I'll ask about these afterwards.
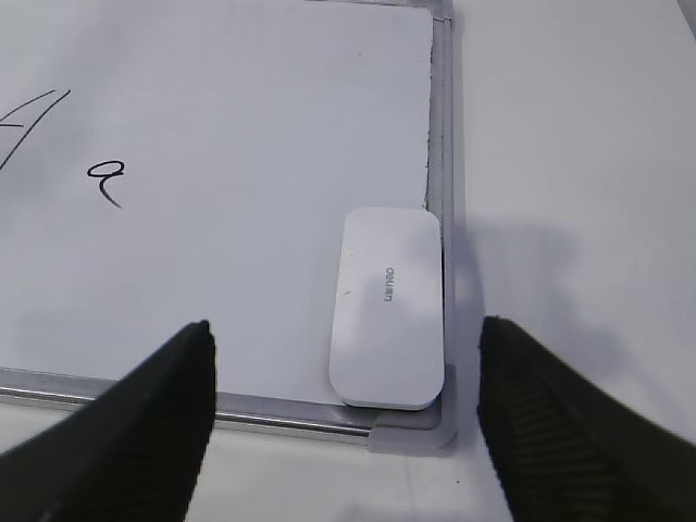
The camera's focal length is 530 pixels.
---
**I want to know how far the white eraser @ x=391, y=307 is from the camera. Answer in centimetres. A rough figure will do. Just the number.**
30

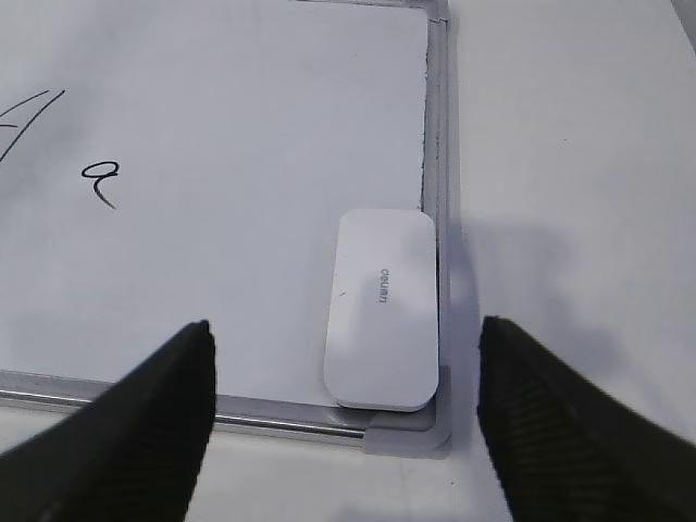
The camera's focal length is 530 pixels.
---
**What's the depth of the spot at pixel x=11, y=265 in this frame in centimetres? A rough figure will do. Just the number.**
36

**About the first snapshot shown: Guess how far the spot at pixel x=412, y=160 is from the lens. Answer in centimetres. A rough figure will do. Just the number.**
41

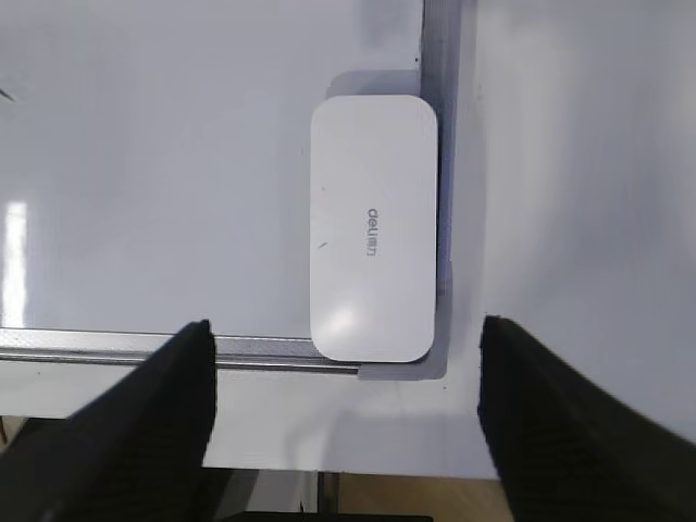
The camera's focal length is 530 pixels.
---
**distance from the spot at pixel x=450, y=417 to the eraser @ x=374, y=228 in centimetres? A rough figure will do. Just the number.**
13

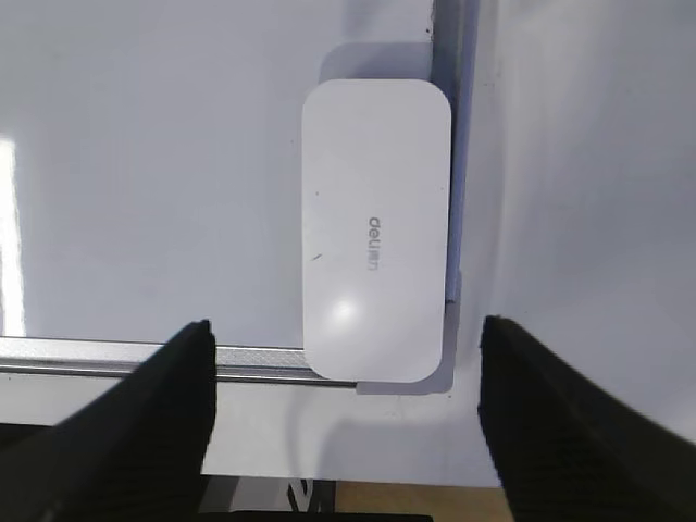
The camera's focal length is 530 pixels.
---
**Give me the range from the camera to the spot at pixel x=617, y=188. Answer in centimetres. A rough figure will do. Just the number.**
26

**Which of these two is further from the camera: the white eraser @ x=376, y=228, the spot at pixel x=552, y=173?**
spot at pixel x=552, y=173

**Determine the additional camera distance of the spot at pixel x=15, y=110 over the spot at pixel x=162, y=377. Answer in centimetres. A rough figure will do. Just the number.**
16

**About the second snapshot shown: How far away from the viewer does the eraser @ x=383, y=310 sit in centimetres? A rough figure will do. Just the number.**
30

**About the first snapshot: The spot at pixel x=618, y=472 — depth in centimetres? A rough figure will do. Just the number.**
7

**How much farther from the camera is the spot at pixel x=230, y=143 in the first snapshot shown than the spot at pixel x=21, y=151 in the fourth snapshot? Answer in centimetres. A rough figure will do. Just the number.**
18

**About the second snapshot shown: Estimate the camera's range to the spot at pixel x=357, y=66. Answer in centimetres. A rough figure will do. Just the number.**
49

